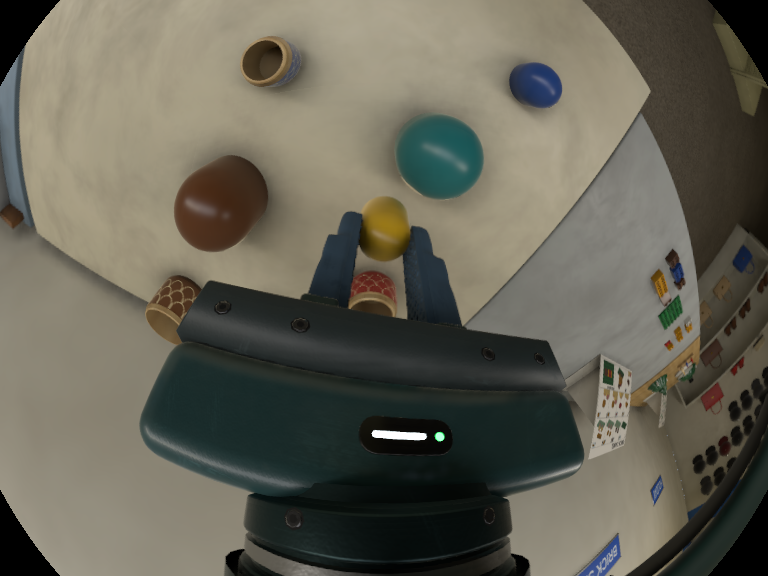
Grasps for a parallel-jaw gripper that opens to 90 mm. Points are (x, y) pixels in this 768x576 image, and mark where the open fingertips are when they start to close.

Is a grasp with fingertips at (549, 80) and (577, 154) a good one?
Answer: No

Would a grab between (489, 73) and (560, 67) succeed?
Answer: Yes

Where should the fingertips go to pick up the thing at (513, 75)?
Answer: [[525, 51], [533, 118]]

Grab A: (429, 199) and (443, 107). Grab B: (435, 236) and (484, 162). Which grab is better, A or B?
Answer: A

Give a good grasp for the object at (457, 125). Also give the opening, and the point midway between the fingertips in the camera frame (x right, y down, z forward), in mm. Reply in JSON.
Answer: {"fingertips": [[396, 189], [482, 122]], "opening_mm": 90, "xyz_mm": [43, -104, 184]}

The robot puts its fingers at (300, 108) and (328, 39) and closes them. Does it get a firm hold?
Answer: No

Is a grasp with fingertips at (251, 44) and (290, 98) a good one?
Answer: Yes

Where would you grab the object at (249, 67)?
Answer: [[265, 98], [292, 30]]

